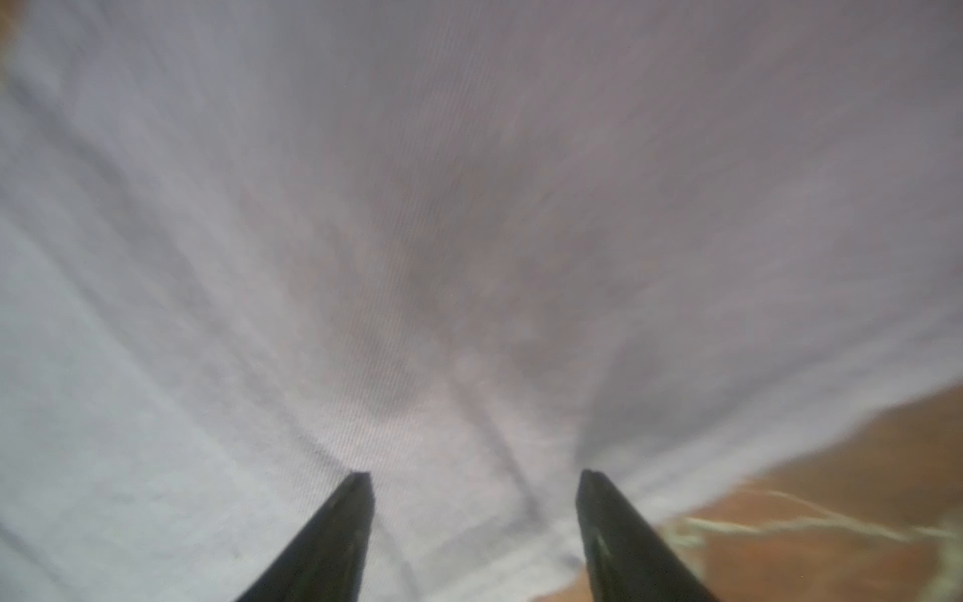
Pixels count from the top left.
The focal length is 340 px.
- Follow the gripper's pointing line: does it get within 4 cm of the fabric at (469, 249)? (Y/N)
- N
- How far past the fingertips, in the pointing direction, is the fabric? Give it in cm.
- 3.4 cm
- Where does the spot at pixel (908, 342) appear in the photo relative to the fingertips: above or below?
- above
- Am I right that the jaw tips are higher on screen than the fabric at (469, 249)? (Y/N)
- N
